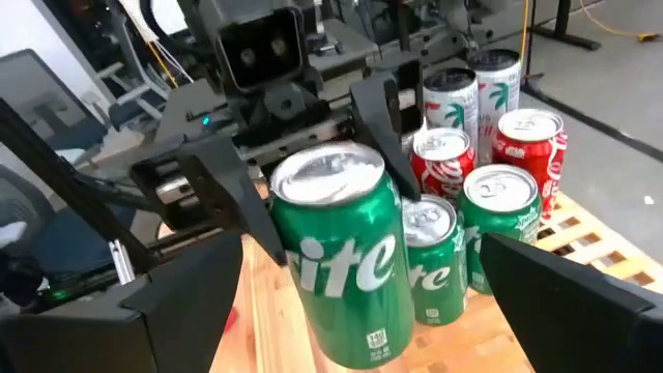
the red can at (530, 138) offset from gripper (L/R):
16.6 cm to the right
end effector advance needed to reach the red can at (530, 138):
20.6 cm
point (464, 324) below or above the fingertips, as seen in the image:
below
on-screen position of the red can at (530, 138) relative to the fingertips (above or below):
above
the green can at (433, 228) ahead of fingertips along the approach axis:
13.6 cm
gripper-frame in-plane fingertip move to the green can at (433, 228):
6.3 cm to the right; 6.6 cm down
